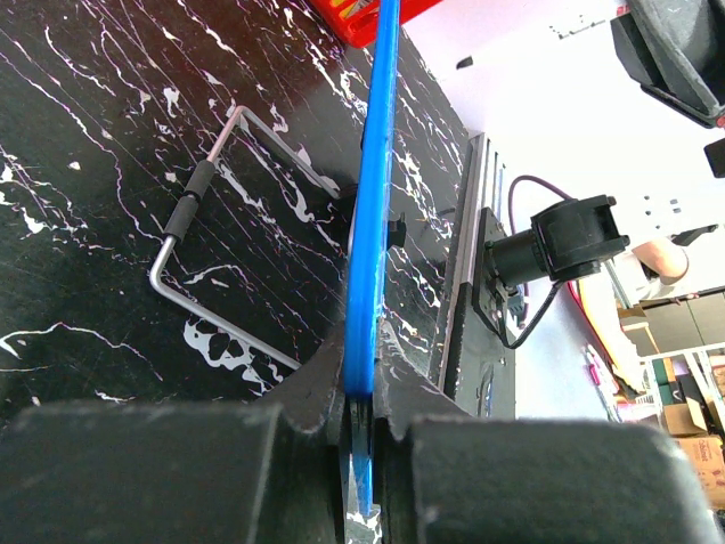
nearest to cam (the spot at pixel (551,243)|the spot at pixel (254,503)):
The spot at pixel (254,503).
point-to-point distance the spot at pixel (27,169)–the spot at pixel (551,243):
18.6in.
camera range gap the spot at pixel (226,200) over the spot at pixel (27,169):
3.2in.
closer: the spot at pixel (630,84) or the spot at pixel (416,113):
The spot at pixel (416,113).
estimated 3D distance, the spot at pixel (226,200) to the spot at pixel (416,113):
14.2in.
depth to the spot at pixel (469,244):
21.3in.
